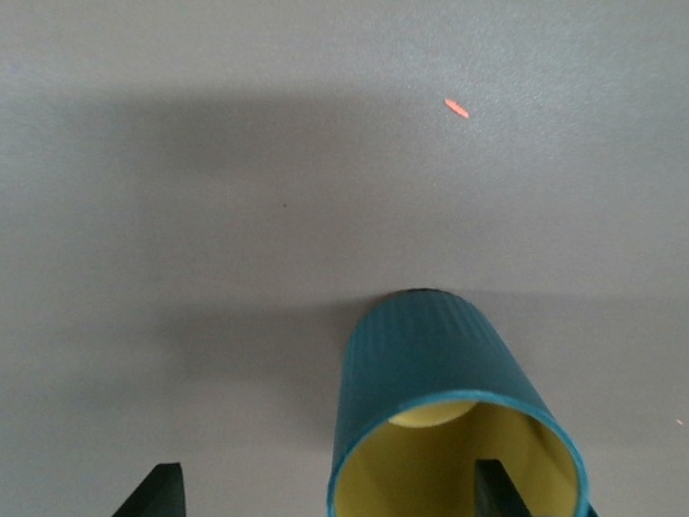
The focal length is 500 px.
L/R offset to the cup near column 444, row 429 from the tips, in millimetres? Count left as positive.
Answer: -51
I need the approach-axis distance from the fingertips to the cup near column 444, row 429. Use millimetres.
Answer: 79
